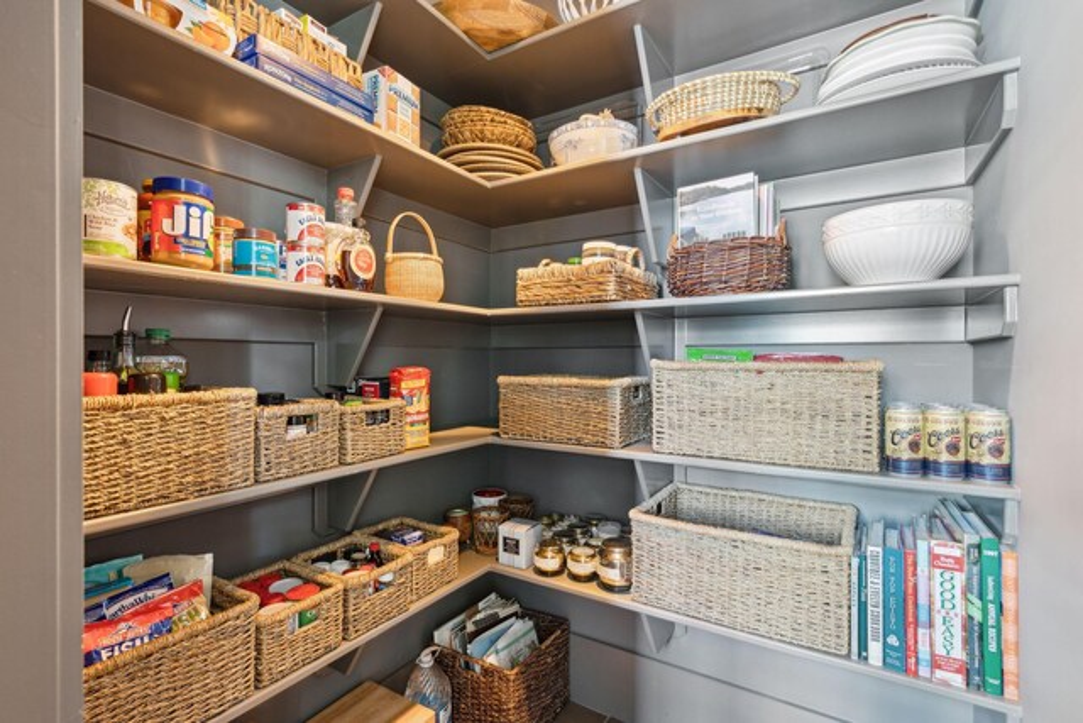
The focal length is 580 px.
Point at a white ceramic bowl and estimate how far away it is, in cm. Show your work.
Location: (899, 241)
Opposite edges: (824, 254), (972, 227)
Size in pixels = sqrt((972 - 824)^2 + (254 - 227)^2) = 150 px
Physical size: about 25.4 cm
Depth = focal length * physical size / size in pixels = 580 * 25.4 / 150 = 98.2 cm
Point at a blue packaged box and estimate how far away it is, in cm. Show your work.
Location: (302, 68)
Opposite edges: (241, 41), (374, 104)
Size in pixels = sqrt((374 - 241)^2 + (104 - 41)^2) = 147 px
Physical size: about 25.1 cm
Depth = focal length * physical size / size in pixels = 580 * 25.1 / 147 = 99.0 cm
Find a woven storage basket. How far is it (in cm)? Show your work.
Location: (770, 412)
Opposite edges: (655, 405), (879, 419)
Size in pixels = sqrt((879 - 655)^2 + (419 - 405)^2) = 224 px
Physical size: about 43.0 cm
Depth = focal length * physical size / size in pixels = 580 * 43.0 / 224 = 111.3 cm
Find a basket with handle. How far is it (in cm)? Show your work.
Location: (413, 266)
Opposite edges: (403, 212), (420, 300)
Size in pixels = sqrt((420 - 403)^2 + (300 - 212)^2) = 90 px
Physical size: about 19.5 cm
Depth = focal length * physical size / size in pixels = 580 * 19.5 / 90 = 125.7 cm
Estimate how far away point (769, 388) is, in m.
1.12
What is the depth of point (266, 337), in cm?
119.5
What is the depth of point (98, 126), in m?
0.97
